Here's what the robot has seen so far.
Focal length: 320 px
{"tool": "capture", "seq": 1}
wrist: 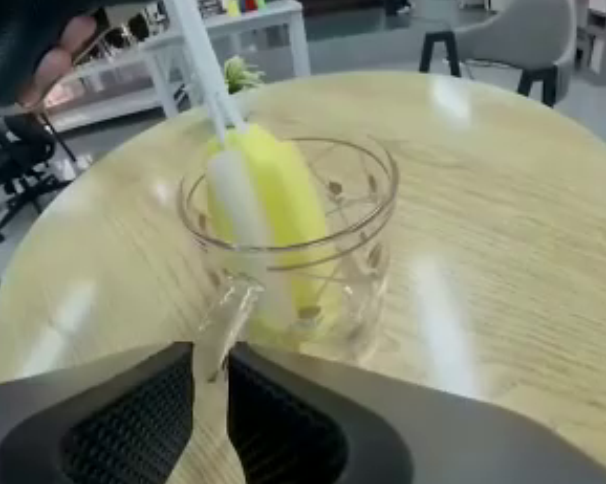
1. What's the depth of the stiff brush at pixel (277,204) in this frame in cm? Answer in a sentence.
From where the picture was taken, the stiff brush at pixel (277,204) is about 11 centimetres away.
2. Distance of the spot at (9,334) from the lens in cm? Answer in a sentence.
Measured from the camera, the spot at (9,334) is 16 centimetres away.
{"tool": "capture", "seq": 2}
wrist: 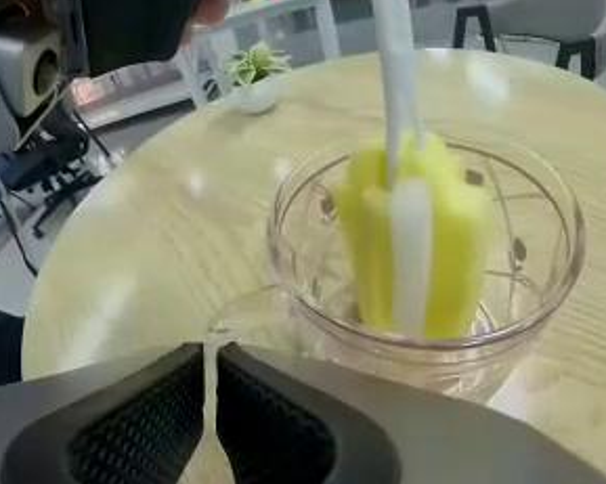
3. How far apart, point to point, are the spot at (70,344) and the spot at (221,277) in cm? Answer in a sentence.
The segment joining the spot at (70,344) and the spot at (221,277) has a length of 11 centimetres.
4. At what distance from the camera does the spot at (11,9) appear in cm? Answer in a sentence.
The distance between the camera and the spot at (11,9) comes out to 7 centimetres.
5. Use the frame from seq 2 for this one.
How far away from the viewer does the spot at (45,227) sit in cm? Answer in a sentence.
The estimated depth of the spot at (45,227) from the camera is 155 centimetres.
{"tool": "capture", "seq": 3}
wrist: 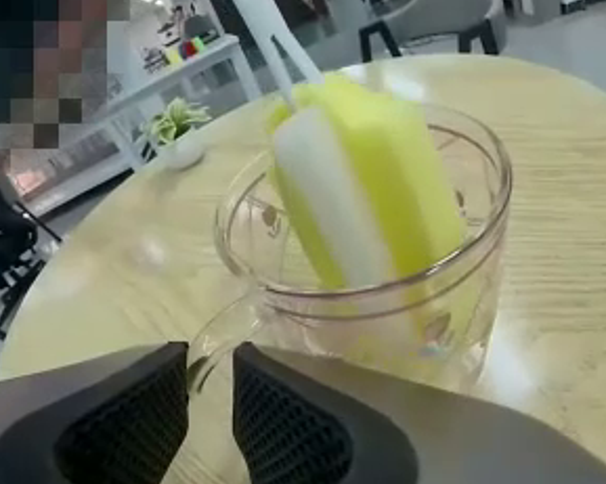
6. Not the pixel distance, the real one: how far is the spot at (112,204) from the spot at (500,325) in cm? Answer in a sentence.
The distance of the spot at (112,204) from the spot at (500,325) is about 43 centimetres.
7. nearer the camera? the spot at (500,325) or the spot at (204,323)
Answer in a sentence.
Comparing the spot at (500,325) with the spot at (204,323), the nearer to the camera is the spot at (500,325).
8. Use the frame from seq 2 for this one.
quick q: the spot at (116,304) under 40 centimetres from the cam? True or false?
true
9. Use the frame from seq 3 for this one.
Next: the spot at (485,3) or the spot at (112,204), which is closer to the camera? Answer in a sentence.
The spot at (485,3) and the spot at (112,204) differ in depth, and the closer of them is the spot at (112,204).
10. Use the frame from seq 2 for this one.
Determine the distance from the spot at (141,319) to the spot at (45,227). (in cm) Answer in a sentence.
Taking depth into account, the spot at (141,319) and the spot at (45,227) are 201 centimetres apart.
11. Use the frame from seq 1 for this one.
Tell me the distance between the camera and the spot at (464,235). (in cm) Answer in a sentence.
The camera is separated from the spot at (464,235) by 21 centimetres.
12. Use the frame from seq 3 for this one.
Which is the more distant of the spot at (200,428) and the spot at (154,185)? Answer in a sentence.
Seen from the camera, of the spot at (200,428) and the spot at (154,185) the further one is the spot at (154,185).
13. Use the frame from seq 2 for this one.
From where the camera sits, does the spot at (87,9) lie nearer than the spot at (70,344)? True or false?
true
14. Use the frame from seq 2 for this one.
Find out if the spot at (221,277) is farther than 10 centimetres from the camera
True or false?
true
